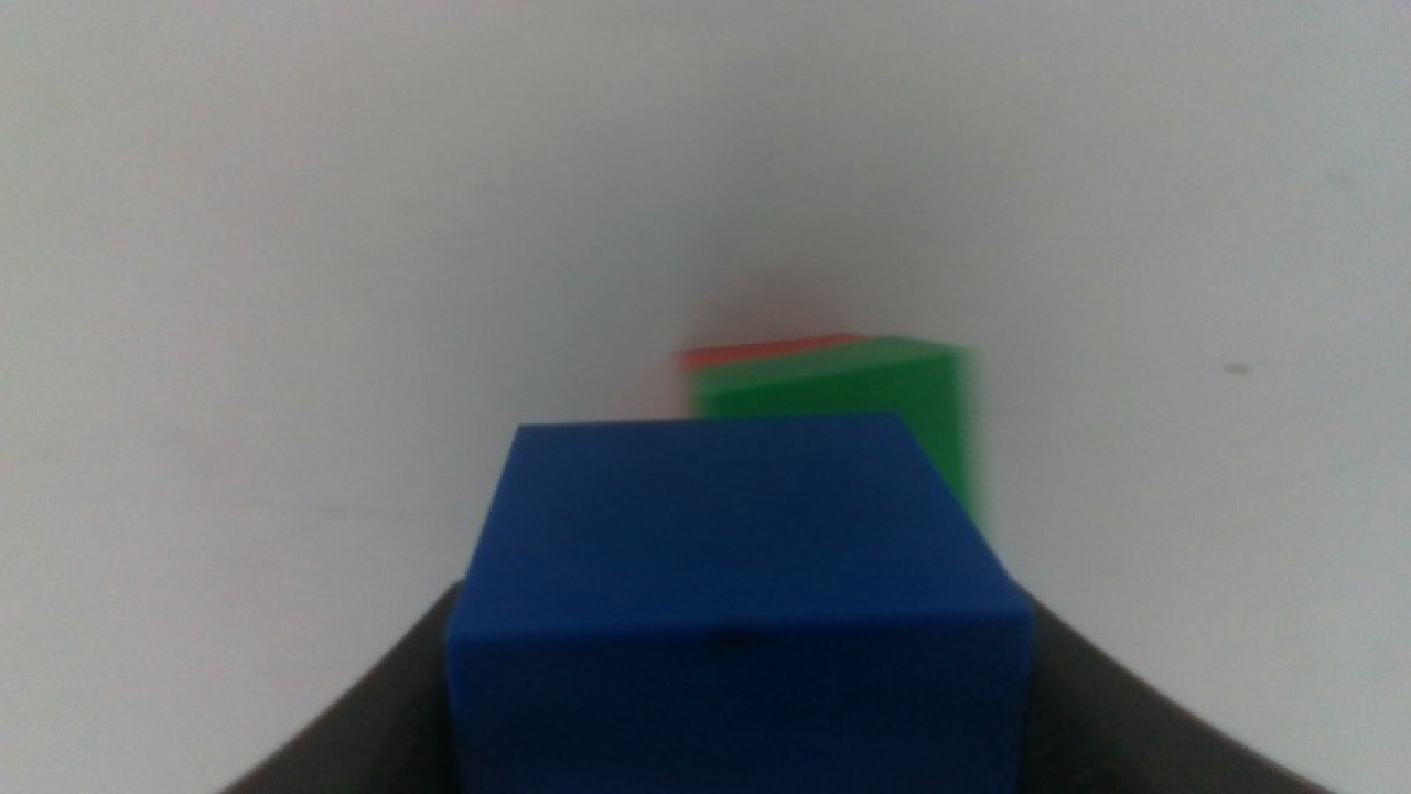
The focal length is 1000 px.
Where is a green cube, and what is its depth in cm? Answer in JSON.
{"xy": [889, 373], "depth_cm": 19.3}
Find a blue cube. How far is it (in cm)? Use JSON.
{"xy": [741, 627], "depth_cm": 11.3}
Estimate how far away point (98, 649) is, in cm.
27.0
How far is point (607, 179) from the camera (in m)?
0.273
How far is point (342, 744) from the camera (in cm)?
8.3
